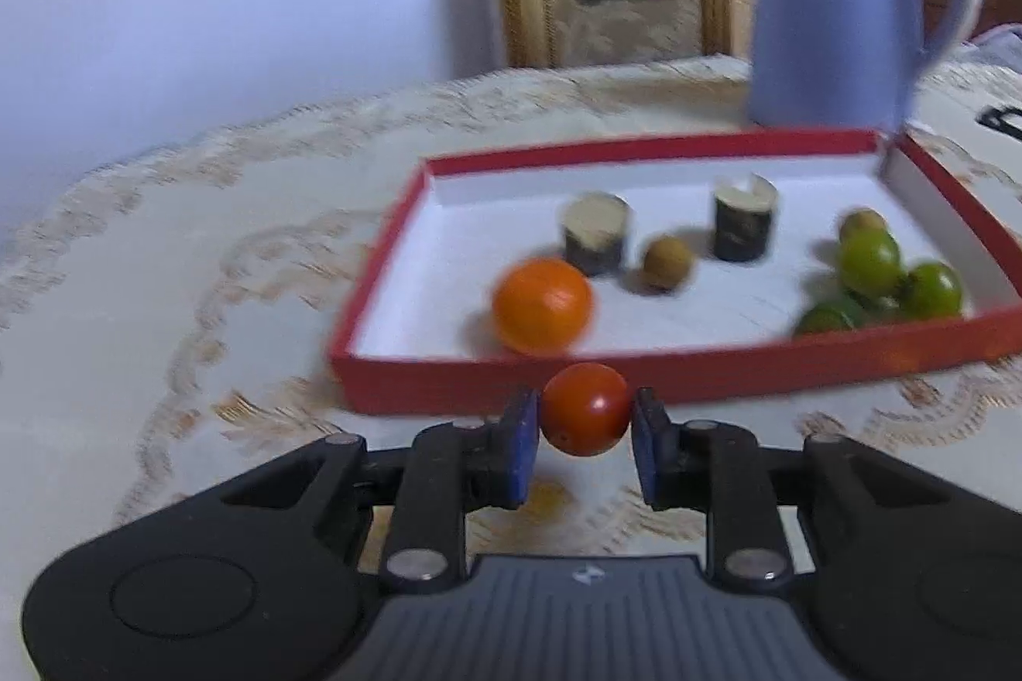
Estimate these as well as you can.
Q1. Which border of the frame, left or right, lies nearest the blue kettle?
A1. right

Q2. If the camera's view of one object were obstructed by the other after lining them up, which would be doing the obstructing, the orange located at (x=540, y=302) or the blue kettle?
A2. the orange

Q3. Sweeping upward from the bottom border of the picture, would the small brown round fruit located at (x=670, y=260) be reached after the blue kettle?
A3. no

Q4. Of the blue kettle and the green tomato located at (x=867, y=263), is the blue kettle the one that isn't nearer the camera?
A4. yes

Q5. If a cover slid in from the right edge of the image, would the orange located at (x=540, y=302) be hidden before or after the green tomato located at (x=867, y=263)?
A5. after

Q6. If the arms must not cross, with one working from the image's left and the other from its right, which object goes to the right arm, the blue kettle or the orange located at (x=540, y=302)?
A6. the blue kettle

